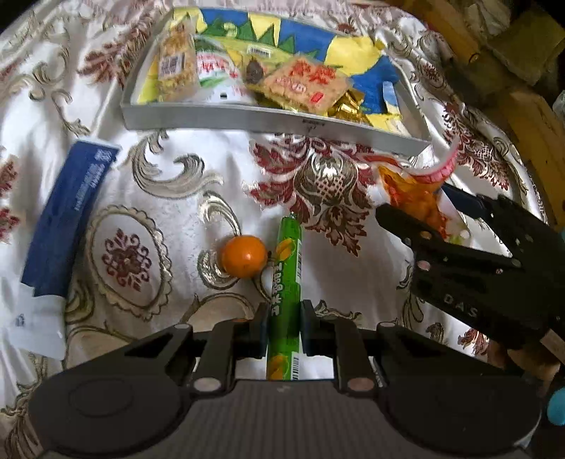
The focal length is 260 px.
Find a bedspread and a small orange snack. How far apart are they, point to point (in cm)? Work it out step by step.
Bedspread: at (179, 190), depth ~ 18.7 cm
Small orange snack: at (244, 254), depth ~ 18.4 cm
Gap in the image plane ~ 7.1 cm
Depth gap = 18.7 - 18.4 = 0.3 cm
Total distance = sqrt(gap in the image plane**2 + depth gap**2) = sqrt(7.1**2 + 0.3**2) = 7.1 cm
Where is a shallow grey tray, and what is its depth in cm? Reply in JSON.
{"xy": [155, 115], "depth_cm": 19.3}
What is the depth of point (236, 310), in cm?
18.5
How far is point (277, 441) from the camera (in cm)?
4.1
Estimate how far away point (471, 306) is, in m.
0.105
